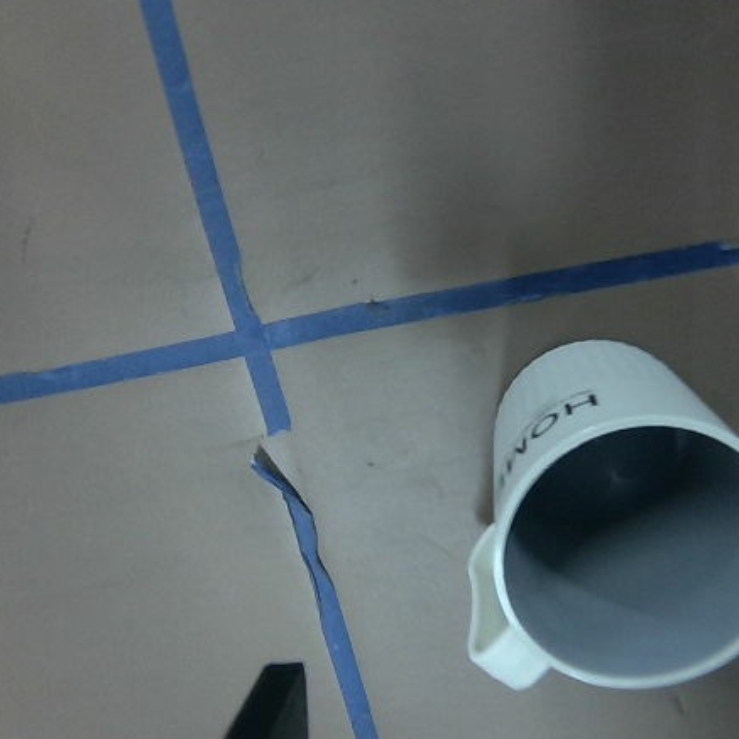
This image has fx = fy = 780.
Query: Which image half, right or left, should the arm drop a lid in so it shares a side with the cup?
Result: right
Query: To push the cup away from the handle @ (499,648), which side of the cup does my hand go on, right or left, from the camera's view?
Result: left
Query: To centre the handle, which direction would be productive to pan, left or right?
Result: right
